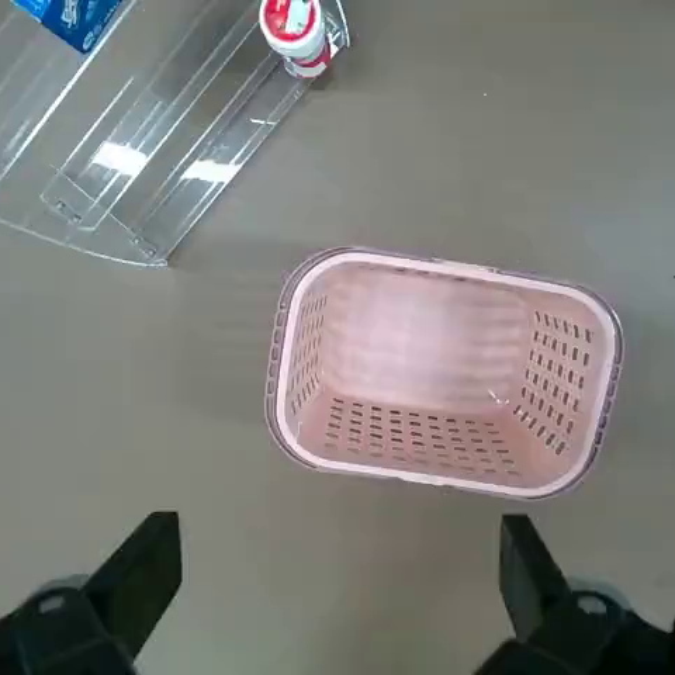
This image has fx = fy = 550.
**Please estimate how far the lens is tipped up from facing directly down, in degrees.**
10

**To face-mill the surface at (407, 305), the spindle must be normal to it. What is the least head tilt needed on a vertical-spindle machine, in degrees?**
2

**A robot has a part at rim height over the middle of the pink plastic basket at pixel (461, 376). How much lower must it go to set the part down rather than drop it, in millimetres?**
171

